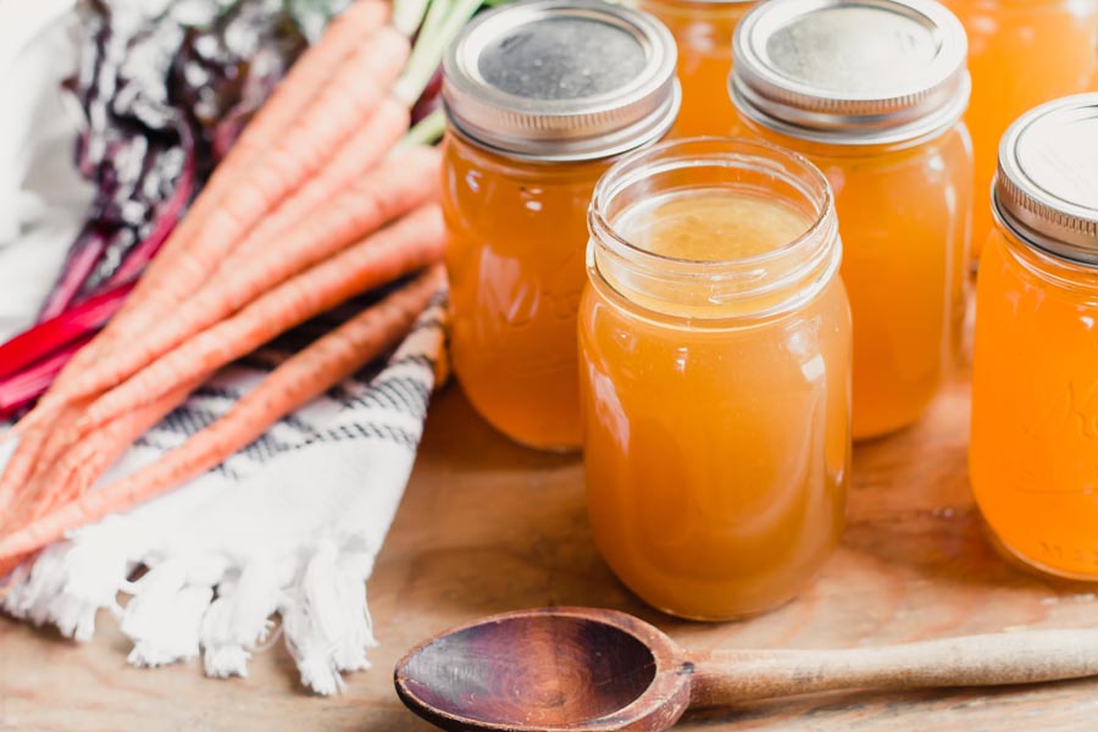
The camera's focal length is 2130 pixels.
- Work out how far the white tassel at (328, 620) is from the jar rim at (722, 276). Roughly is fine. Write numbers in words.
- Six inches.
- Looking at this photo, what's the depth of the jar rim at (722, 276)? Roughly is fine. Write numbers in words.
- Twenty-three inches.
- Tell me the distance between the carrot at (259, 181) and the mason jar at (715, 376). Roughly is fine. Write numbers in words.
- Nine inches.
